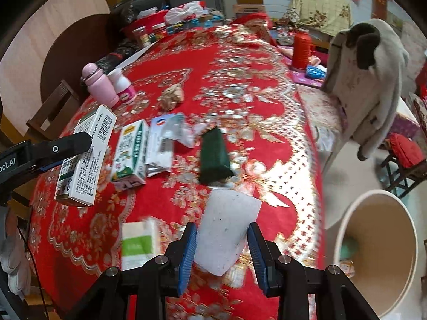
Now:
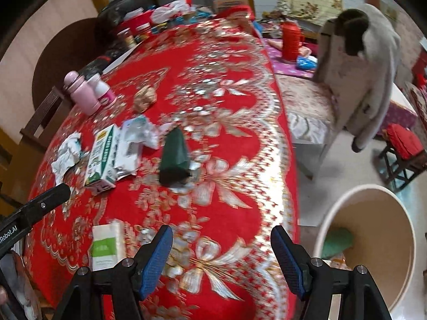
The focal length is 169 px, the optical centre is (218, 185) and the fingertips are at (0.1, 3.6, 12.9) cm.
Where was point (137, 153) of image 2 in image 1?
[172, 150]
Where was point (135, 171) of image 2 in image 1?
[170, 168]
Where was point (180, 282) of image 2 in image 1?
[223, 278]
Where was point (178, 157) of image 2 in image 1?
[221, 157]
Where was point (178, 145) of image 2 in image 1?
[220, 146]
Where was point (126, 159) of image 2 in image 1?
[160, 155]
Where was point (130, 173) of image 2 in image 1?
[165, 170]
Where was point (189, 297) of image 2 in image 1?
[231, 293]
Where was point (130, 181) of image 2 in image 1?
[162, 178]
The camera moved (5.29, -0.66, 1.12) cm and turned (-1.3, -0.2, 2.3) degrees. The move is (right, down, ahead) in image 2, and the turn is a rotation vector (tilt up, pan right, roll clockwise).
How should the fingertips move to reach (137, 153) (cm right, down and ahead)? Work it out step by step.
In image 1: (172, 150)
Lens distortion: too large to triangulate
Depth ≈ 23.5 cm
Right of the camera ≈ -12.4 cm
Down from the camera ≈ -4.9 cm
From the fingertips = (right, down, depth) − fingertips = (-12.4, -4.9, 23.5) − (0.1, 3.6, 12.9) = (-12.5, -8.5, 10.6) cm
Would closing now pinch that exact spot? no
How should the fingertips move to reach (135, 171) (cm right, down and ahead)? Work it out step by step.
In image 1: (170, 168)
Lens distortion: too large to triangulate
Depth ≈ 22.6 cm
Right of the camera ≈ -12.2 cm
Down from the camera ≈ -2.0 cm
From the fingertips = (right, down, depth) − fingertips = (-12.2, -2.0, 22.6) − (0.1, 3.6, 12.9) = (-12.3, -5.6, 9.7) cm
Would closing now pinch that exact spot? no
